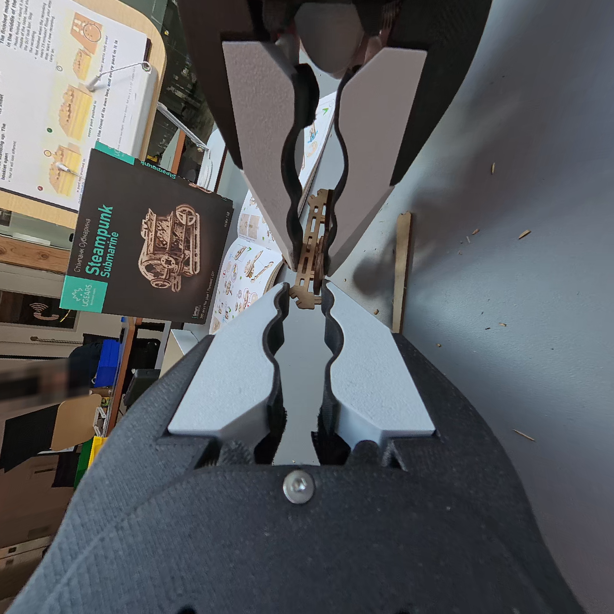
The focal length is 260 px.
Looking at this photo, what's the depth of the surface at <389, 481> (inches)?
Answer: 2.0 inches.
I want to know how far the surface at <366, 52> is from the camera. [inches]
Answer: 3.7 inches.
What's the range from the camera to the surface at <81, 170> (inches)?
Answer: 15.9 inches.
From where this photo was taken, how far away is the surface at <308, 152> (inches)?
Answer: 9.9 inches.
